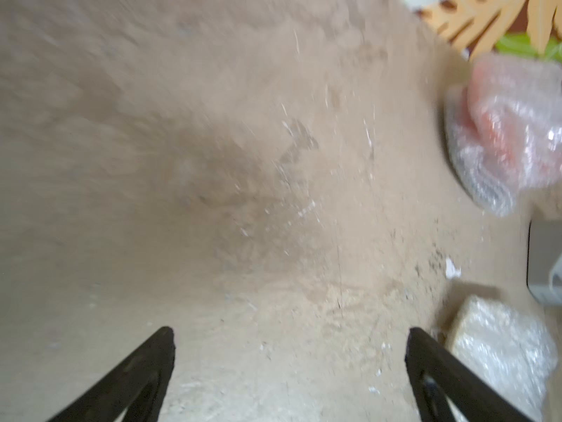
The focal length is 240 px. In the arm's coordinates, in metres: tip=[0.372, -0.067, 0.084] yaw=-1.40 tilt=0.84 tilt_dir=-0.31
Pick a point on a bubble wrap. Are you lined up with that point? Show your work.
Bubble wrap: at (515, 123)
Going straight down, the gripper lands at: (241, 314)
Gap right in the picture ≈ 0.259 m
Gap up in the picture ≈ 0.163 m
Picture right, in the arm's axes = (cos(yaw), sin(yaw)) = (cos(-1.40), sin(-1.40)) = (0.170, -0.985)
Picture up, in the arm's axes = (-sin(yaw), cos(yaw)) = (0.985, 0.170)
Move = gap right × picture right + gap up × picture up = 0.259 × (0.170, -0.985) + 0.163 × (0.985, 0.170) = (0.205, -0.227) m
Target = tip + move = (0.372, -0.067) + (0.205, -0.227) = (0.577, -0.294) m
Length of the move = √(0.205² + (-0.227)²) = 0.306 m
Lined up (within 0.02 m)? 0.306 ≥ 0.02, so no
